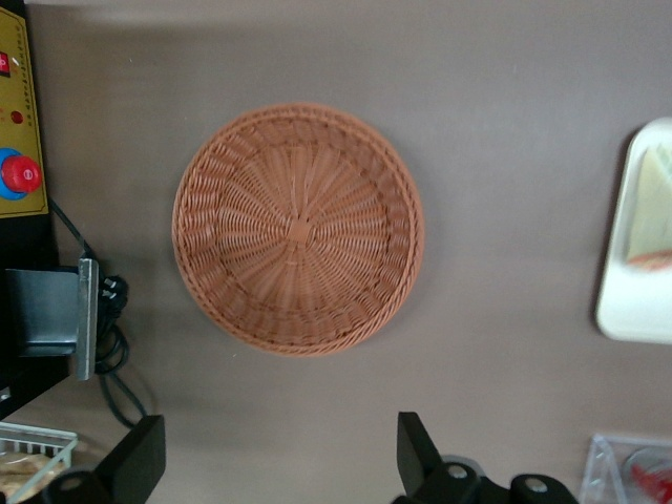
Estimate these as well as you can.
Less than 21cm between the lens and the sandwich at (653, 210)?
No
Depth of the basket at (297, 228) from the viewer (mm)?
~509mm
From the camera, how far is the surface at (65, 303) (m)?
~0.496m
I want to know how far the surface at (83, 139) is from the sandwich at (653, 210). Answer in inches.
~28.0in
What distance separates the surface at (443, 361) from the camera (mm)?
~539mm
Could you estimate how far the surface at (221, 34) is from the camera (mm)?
~486mm
